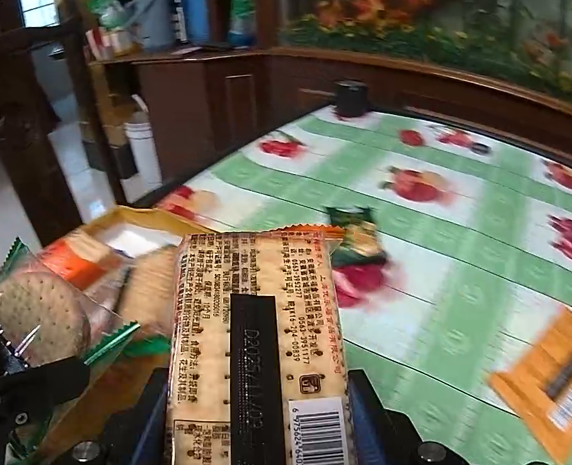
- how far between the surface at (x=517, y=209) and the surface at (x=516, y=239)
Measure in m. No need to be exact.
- About 0.07 m
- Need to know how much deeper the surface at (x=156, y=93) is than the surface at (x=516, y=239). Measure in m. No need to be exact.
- About 1.21 m
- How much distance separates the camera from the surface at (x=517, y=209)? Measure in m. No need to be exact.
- About 0.40 m
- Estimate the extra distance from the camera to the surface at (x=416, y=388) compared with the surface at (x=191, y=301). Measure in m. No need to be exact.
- About 0.10 m
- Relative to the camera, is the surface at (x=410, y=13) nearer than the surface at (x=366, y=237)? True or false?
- False
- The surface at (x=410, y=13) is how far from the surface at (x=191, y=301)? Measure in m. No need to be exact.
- About 1.30 m
